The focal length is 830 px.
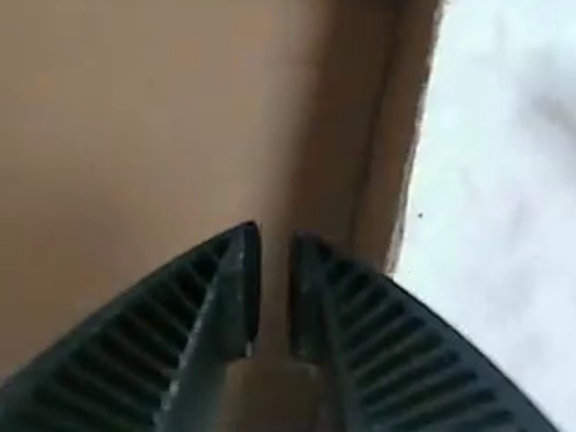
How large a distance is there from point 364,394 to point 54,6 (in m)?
0.16

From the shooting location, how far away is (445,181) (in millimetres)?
218

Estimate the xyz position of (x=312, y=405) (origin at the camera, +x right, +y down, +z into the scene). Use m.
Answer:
(0.006, 0.043, 0.196)

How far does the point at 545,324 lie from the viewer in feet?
0.68

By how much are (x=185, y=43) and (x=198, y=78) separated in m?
0.01

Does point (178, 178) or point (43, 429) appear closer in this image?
point (43, 429)

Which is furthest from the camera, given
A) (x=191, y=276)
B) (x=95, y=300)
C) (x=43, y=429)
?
(x=95, y=300)

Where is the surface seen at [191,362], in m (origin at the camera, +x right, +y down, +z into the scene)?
(-0.012, 0.018, 0.108)

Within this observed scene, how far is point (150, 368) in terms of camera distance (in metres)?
0.10

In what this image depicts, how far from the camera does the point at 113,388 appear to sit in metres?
0.10

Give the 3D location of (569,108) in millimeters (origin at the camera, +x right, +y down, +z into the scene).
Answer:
(77, -29, 223)

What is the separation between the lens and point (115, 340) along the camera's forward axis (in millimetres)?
109

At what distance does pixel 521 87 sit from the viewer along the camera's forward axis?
0.23 meters

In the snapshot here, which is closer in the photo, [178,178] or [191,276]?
[191,276]

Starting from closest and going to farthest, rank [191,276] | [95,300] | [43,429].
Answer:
[43,429] → [191,276] → [95,300]

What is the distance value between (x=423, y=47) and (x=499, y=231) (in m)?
0.06

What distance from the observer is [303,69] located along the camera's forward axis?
0.731 feet

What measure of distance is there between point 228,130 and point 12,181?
0.181ft

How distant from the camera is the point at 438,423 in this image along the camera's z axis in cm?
9.4

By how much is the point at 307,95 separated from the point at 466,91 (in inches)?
1.75

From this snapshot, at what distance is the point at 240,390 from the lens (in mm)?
196

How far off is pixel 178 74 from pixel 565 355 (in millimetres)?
121

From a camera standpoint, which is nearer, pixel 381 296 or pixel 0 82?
pixel 381 296
